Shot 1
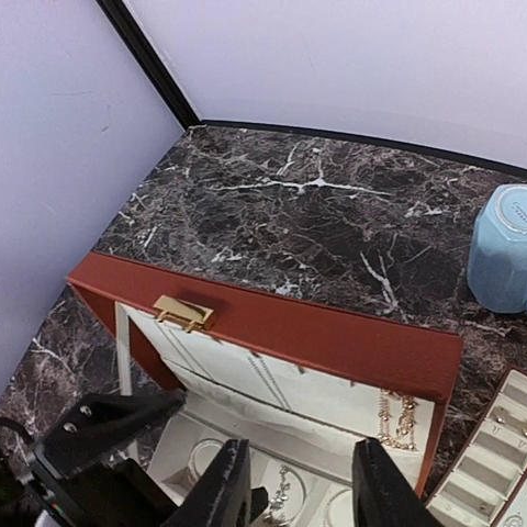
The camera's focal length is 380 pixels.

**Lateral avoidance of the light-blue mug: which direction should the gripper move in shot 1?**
left

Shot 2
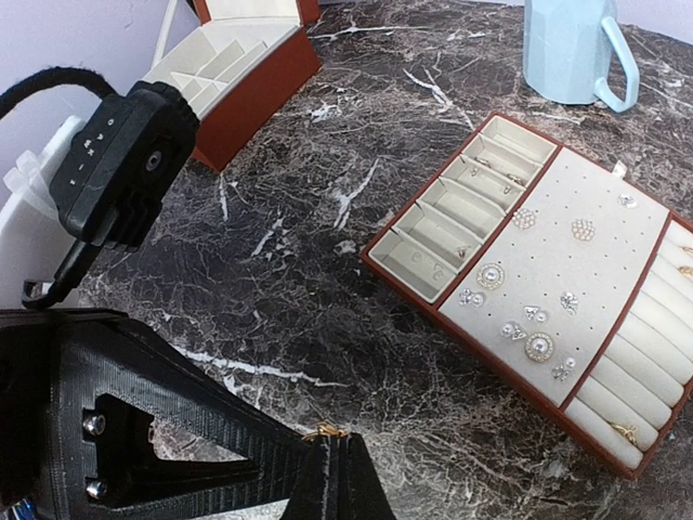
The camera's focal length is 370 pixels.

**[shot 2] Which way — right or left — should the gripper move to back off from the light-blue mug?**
left

